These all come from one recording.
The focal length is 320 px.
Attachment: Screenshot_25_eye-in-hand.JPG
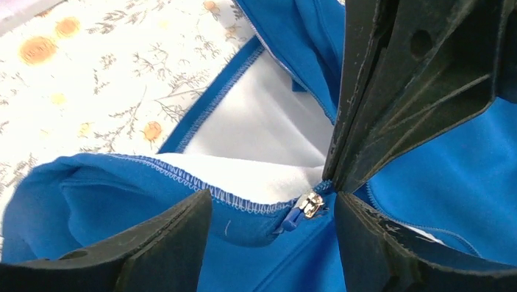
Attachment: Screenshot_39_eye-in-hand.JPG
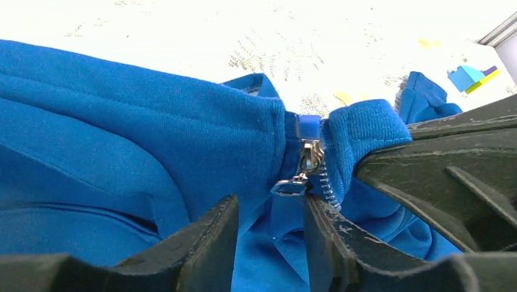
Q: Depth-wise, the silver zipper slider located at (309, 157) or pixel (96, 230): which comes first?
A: The silver zipper slider located at (309, 157)
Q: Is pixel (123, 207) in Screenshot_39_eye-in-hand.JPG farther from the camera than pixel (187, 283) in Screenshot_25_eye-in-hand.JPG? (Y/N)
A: Y
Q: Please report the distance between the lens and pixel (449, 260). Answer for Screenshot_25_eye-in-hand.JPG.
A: 0.066 meters
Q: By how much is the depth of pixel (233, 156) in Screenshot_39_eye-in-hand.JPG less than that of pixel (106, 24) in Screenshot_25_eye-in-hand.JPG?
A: 0.232 meters
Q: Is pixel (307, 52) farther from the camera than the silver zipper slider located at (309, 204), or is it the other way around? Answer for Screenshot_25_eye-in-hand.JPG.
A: Pixel (307, 52)
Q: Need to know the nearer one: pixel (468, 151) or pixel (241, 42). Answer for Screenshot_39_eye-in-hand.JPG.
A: Pixel (468, 151)
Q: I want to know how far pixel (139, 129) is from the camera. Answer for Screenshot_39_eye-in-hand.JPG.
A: 0.142 meters
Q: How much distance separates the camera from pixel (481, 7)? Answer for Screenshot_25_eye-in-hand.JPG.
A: 0.096 meters
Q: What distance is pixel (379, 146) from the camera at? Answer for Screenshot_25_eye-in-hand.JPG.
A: 0.137 meters
